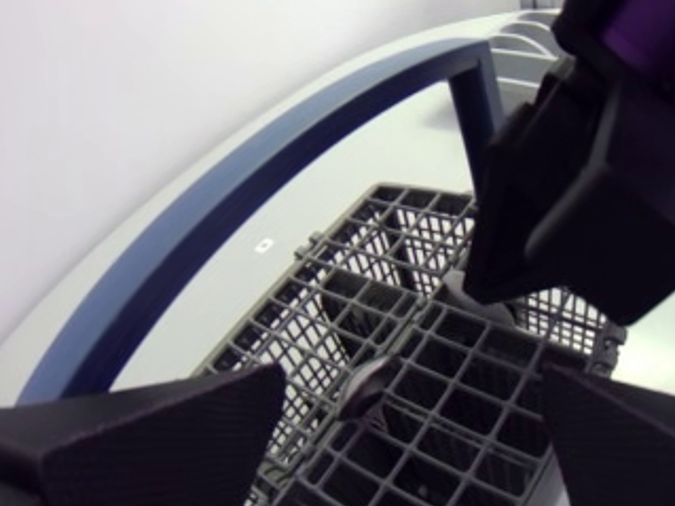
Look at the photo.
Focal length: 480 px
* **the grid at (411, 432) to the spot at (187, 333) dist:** 0.293m
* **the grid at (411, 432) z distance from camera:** 0.160m
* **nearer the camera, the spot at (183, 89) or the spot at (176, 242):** The spot at (176, 242)
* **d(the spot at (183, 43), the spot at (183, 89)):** 0.067m
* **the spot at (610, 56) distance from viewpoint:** 0.089m
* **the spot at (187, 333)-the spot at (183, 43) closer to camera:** The spot at (187, 333)
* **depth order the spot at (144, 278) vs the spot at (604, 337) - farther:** The spot at (604, 337)
